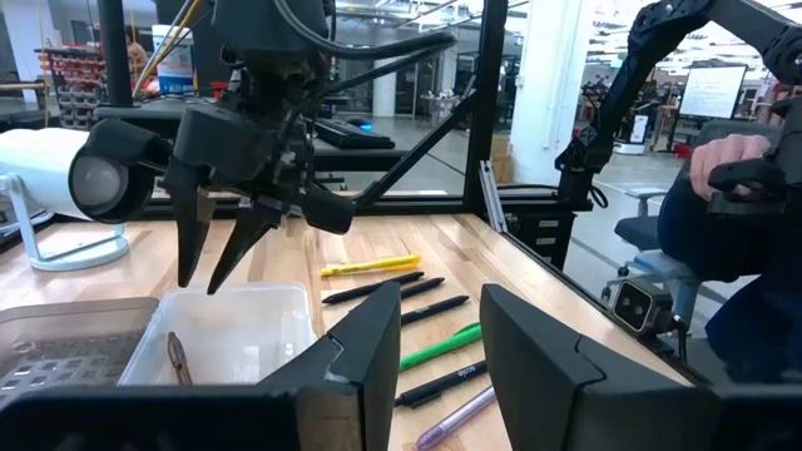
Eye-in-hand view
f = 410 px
Operator: If you rotated this photo by 180 degrees, would the green pen at (469, 333) be the higher of the two, compared with the purple pen at (464, 414)?
Robot: no
Operator: Shifting the gripper to the camera's right: is that moving closer to the green pen at (469, 333)?
Robot: yes
